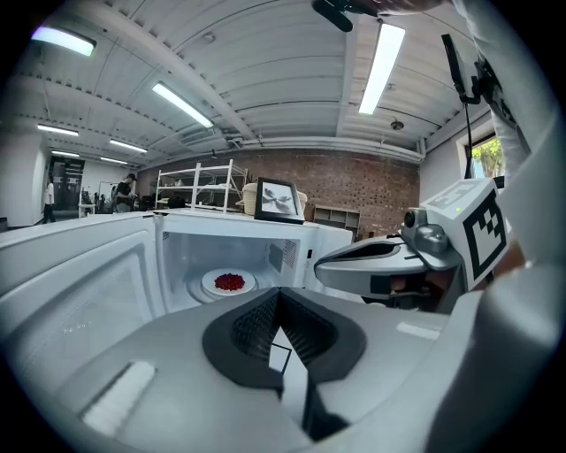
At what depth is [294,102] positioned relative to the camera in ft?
5.646

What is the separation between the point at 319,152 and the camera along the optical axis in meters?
2.602

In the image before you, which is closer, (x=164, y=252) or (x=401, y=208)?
(x=164, y=252)

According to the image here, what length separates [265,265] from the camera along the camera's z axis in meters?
0.505

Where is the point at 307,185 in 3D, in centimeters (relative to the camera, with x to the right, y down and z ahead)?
(55.5, -81.9, 271.7)

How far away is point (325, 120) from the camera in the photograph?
6.678 ft

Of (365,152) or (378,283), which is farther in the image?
(365,152)

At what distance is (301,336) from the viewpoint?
0.074 meters

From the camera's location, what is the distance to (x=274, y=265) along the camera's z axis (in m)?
0.441

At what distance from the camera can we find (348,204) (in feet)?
8.350

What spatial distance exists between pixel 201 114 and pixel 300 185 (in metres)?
2.246

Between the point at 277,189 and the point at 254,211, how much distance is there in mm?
92

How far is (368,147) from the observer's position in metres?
2.086

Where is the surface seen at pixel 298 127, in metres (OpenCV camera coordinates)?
(0.363, -1.978, 2.390)

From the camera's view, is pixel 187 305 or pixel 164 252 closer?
pixel 164 252

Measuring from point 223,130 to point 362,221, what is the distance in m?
3.665

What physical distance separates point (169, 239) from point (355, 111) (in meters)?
2.752

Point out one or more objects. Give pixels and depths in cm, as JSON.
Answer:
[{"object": "food", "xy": [229, 281], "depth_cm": 36.1}]
